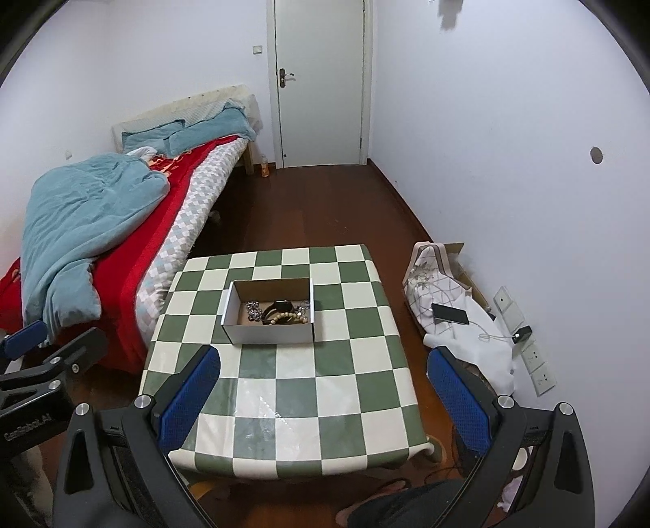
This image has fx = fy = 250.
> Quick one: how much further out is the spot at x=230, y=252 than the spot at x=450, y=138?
17.0in
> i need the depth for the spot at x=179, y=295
23.3in
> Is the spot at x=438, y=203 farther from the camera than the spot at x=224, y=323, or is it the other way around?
The spot at x=438, y=203
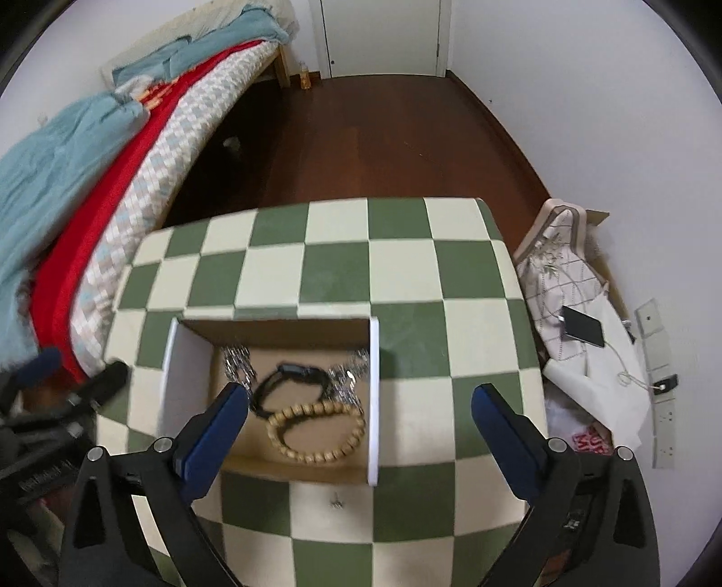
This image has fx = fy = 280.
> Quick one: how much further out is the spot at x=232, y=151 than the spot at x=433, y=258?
33.6in
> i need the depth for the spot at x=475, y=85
46.3in
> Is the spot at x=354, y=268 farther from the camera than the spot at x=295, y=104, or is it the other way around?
The spot at x=295, y=104
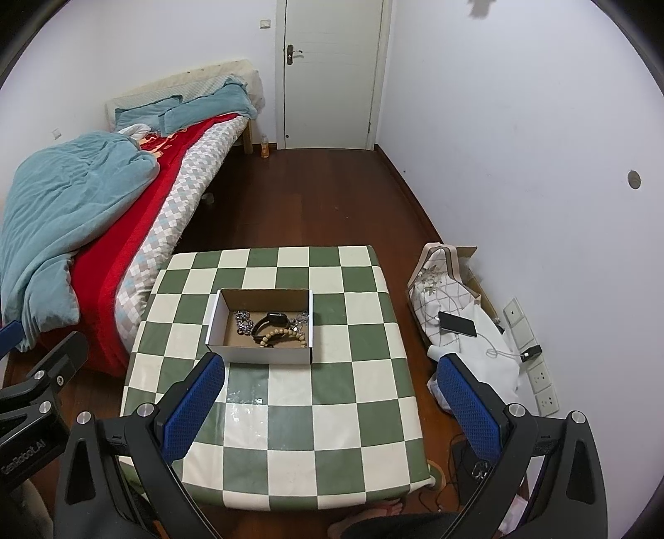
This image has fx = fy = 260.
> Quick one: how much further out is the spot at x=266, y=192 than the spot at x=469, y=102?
32.6in
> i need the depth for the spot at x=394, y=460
13.2in
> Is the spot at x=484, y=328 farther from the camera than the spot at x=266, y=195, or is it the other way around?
The spot at x=266, y=195
